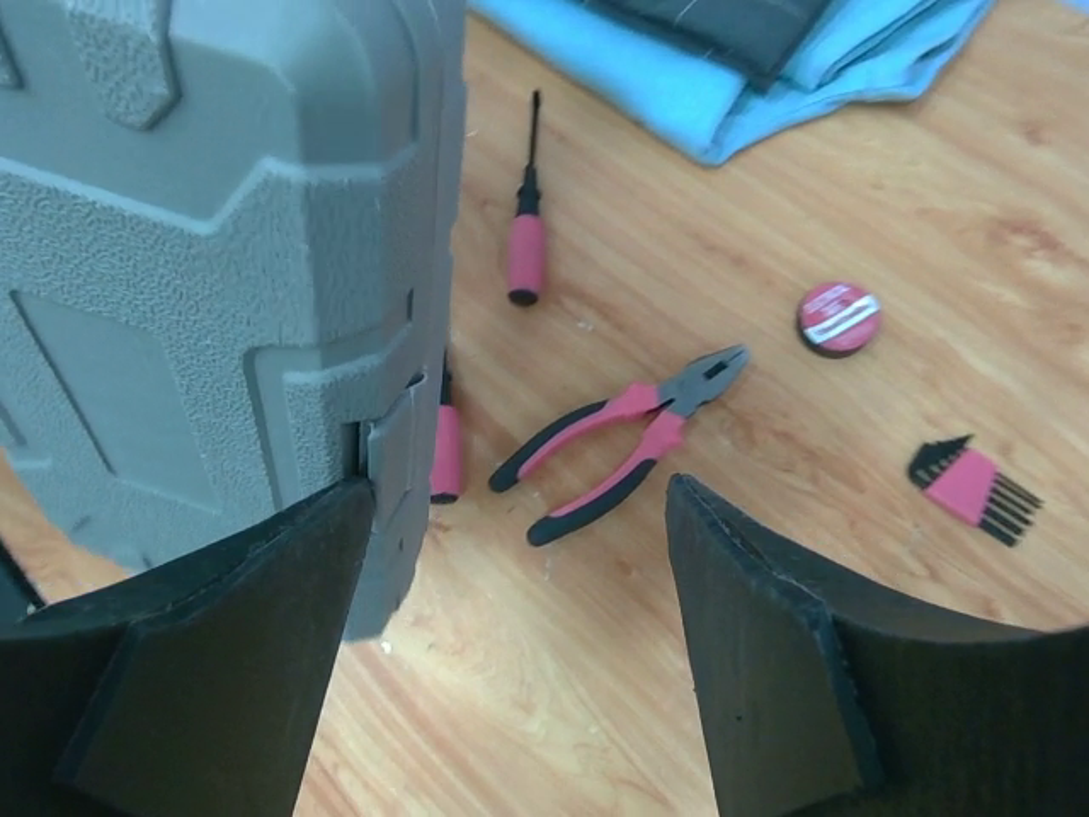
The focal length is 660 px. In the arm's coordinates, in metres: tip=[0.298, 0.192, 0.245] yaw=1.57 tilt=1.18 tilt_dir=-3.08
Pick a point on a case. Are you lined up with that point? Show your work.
Case: at (232, 171)
Spot straight below the gripper: (590, 565)
Offset right in the picture ≈ -0.032 m
Offset up in the picture ≈ 0.039 m
Picture right, in the arm's axes = (cos(yaw), sin(yaw)) = (cos(1.57), sin(1.57)) = (0.001, 1.000)
Picture up, in the arm's axes = (-sin(yaw), cos(yaw)) = (-1.000, 0.001)
Move = offset right * picture right + offset up * picture up = -0.032 * (0.001, 1.000) + 0.039 * (-1.000, 0.001) = (-0.039, -0.032) m
New position = tip + move = (0.298, 0.192) + (-0.039, -0.032) = (0.259, 0.160) m
Length of the move = sqrt((-0.039)^2 + (-0.032)^2) = 0.050 m
Lined up (within 0.02 m)? 0.050 >= 0.02, so no
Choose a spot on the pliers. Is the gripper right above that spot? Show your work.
Pliers: at (708, 375)
Spot straight below the gripper: (590, 565)
Offset right in the picture ≈ 0.069 m
Offset up in the picture ≈ 0.100 m
Picture right, in the arm's axes = (cos(yaw), sin(yaw)) = (cos(1.57), sin(1.57)) = (0.001, 1.000)
Picture up, in the arm's axes = (-sin(yaw), cos(yaw)) = (-1.000, 0.001)
Move = offset right * picture right + offset up * picture up = 0.069 * (0.001, 1.000) + 0.100 * (-1.000, 0.001) = (-0.100, 0.069) m
New position = tip + move = (0.298, 0.192) + (-0.100, 0.069) = (0.198, 0.261) m
Length of the move = sqrt((-0.100)^2 + 0.069^2) = 0.121 m
Lined up (within 0.02 m)? 0.121 >= 0.02, so no
